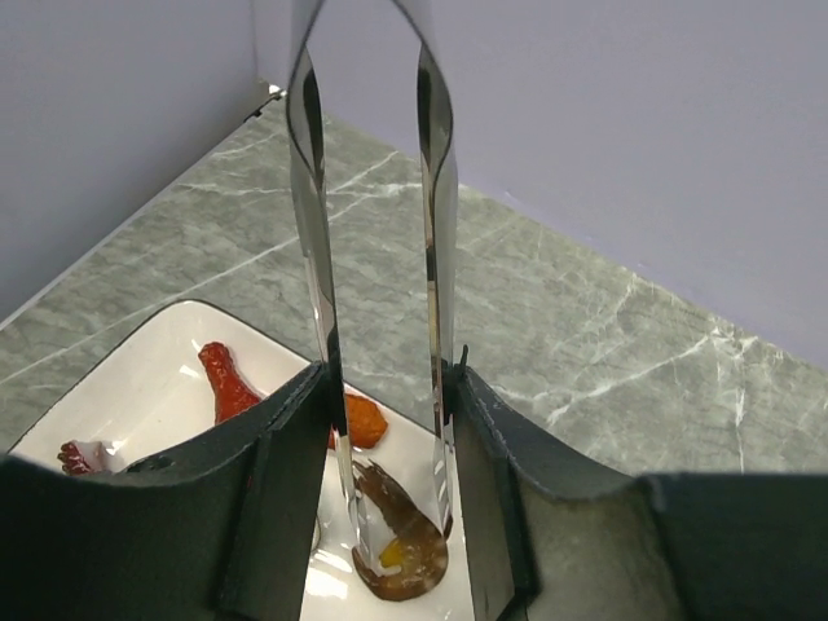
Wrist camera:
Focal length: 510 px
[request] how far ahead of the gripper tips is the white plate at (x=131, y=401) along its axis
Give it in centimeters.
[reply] 5.4 cm from the fingertips.
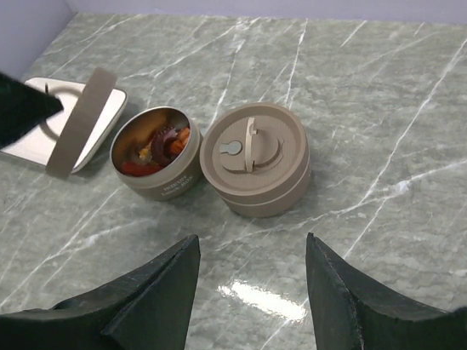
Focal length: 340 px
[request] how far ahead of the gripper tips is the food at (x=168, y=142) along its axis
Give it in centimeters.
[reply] 24.2 cm from the fingertips.
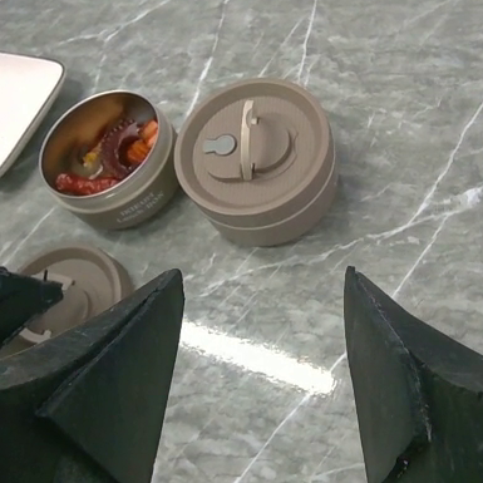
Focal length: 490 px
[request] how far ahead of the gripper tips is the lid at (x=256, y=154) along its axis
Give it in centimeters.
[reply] 17.8 cm from the fingertips.
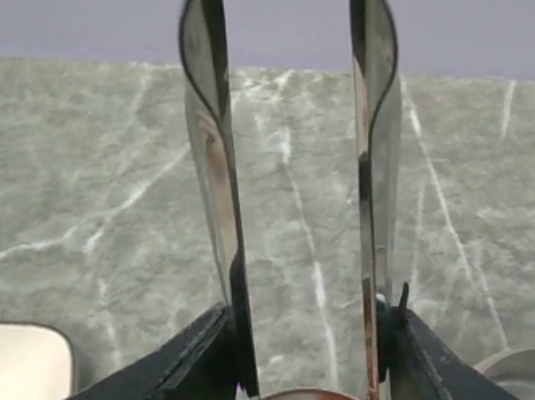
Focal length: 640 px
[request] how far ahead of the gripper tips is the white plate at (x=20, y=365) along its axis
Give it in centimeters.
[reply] 7.7 cm from the fingertips.
